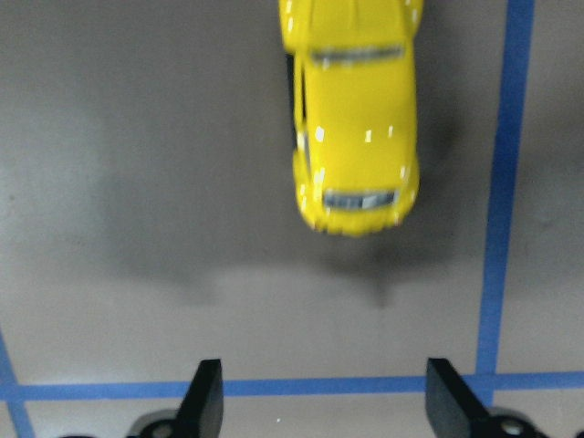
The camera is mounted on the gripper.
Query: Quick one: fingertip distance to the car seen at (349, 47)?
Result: Around 11.7 cm
